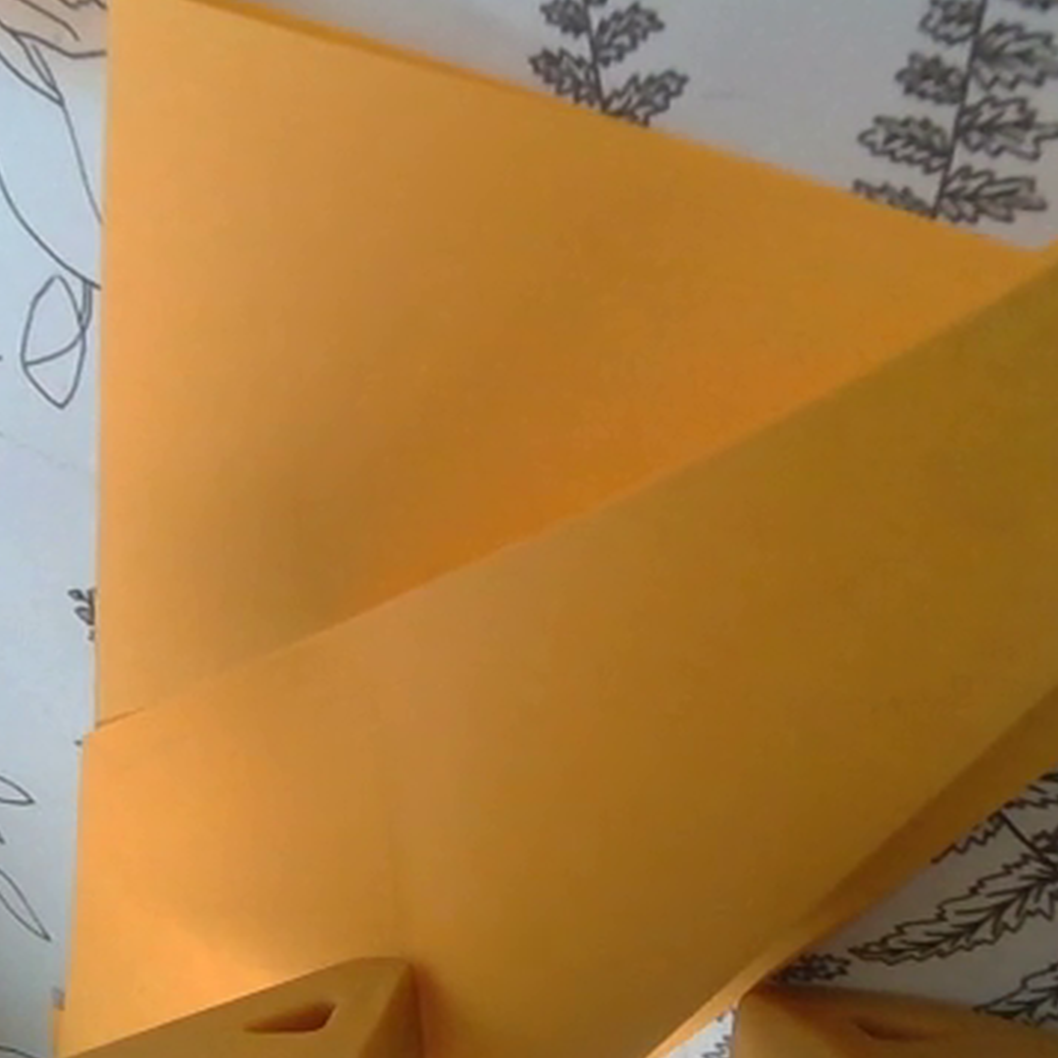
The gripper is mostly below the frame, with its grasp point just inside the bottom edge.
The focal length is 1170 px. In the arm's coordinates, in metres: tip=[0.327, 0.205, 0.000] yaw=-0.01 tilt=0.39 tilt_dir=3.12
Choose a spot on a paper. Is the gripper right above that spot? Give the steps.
Paper: pixel (629, 529)
Going straight down, the gripper lands at: (608, 1013)
Offset right in the picture ~ 0.002 m
Offset up in the picture ~ 0.044 m
Picture right, in the arm's axes = (cos(yaw), sin(yaw)) = (cos(-0.01), sin(-0.01)) = (1.000, -0.010)
Picture up, in the arm's axes = (-sin(yaw), cos(yaw)) = (0.010, 1.000)
Move = offset right * picture right + offset up * picture up = 0.002 * (1.000, -0.010) + 0.044 * (0.010, 1.000) = (0.002, 0.044) m
Target = tip + move = (0.327, 0.205) + (0.002, 0.044) = (0.329, 0.249) m
Distance to move = sqrt(0.002**2 + 0.044**2) = 0.044 m
Lined up (within 0.02 m)? 0.044 >= 0.02, so no
